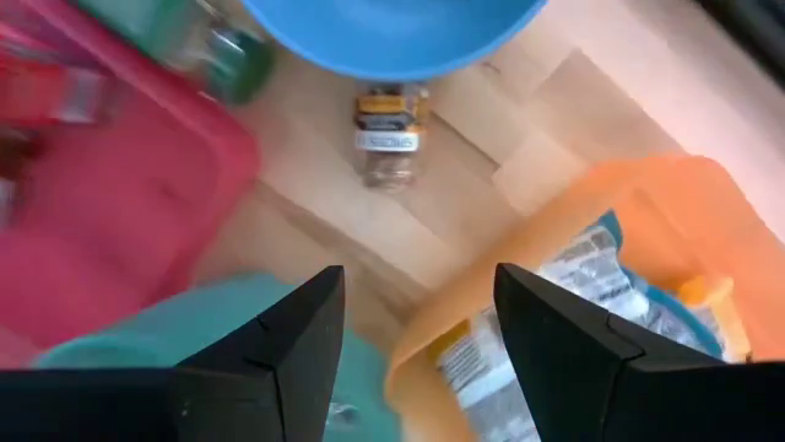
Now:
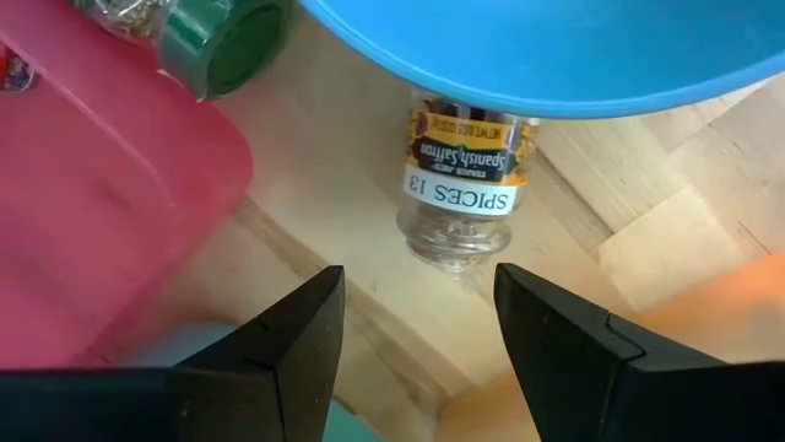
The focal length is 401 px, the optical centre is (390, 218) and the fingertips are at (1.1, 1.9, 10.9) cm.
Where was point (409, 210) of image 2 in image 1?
[360, 158]
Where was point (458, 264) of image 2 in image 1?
[393, 187]
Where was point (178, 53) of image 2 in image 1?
[216, 83]
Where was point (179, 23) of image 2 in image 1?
[217, 67]
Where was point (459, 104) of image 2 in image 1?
[375, 89]
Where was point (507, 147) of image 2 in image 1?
[405, 109]
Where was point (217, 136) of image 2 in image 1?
[235, 136]
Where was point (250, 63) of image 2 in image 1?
[253, 86]
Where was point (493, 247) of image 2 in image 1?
[414, 172]
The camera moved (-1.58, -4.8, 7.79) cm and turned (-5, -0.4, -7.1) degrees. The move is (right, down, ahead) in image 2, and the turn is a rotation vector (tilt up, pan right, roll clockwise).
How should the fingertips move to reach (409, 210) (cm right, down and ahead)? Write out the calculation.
Same point in image 1: (360, 158)
Lens distortion: small
With the camera's turn undone = (360, 158) rotated by (5, 0.4, 7.1) degrees = (372, 119)
Parallax in y = 119 - 210 = -91 px
Pixels from centre = 119 - 218 = -99 px
Depth = (focal length * move down - pixels from centre * move ahead) / parallax = (401 * (-4.8) - (-99) * 7.79) / (-91) = (-1924.8 - (-771.21)) / (-91) = -1153.59 / (-91) = 12.7 cm
Right of the camera = (x - centre x) * depth / focal length = (409 - 390) * 12.7 / 401 = 0.6 cm
Down from the camera = (y - centre y) * depth / focal length = (210 - 218) * 12.7 / 401 = -0.3 cm
Offset = (right, down, depth) - fingertips = (0.6, -0.3, 12.7) - (1.1, 1.9, 10.9) = (-0.5, -2.2, 1.8) cm
If I closed now, would that point be between the fingertips? no
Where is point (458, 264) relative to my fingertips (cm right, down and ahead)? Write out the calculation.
Same point in image 1: (393, 187)
Lens distortion: small
With the camera's turn undone = (393, 187) rotated by (5, 0.4, 7.1) degrees = (402, 152)
Parallax in y = 152 - 264 = -112 px
Pixels from centre = 152 - 218 = -66 px
Depth = (focal length * move down - pixels from centre * move ahead) / parallax = (401 * (-4.8) - (-66) * 7.79) / (-112) = (-1924.8 - (-514.14)) / (-112) = -1410.66 / (-112) = 12.6 cm
Right of the camera = (x - centre x) * depth / focal length = (458 - 390) * 12.6 / 401 = 2.1 cm
Down from the camera = (y - centre y) * depth / focal length = (264 - 218) * 12.6 / 401 = 1.4 cm
Offset = (right, down, depth) - fingertips = (2.1, 1.4, 12.6) - (1.1, 1.9, 10.9) = (1.0, -0.5, 1.7) cm
If I closed now, would that point be between the fingertips? no
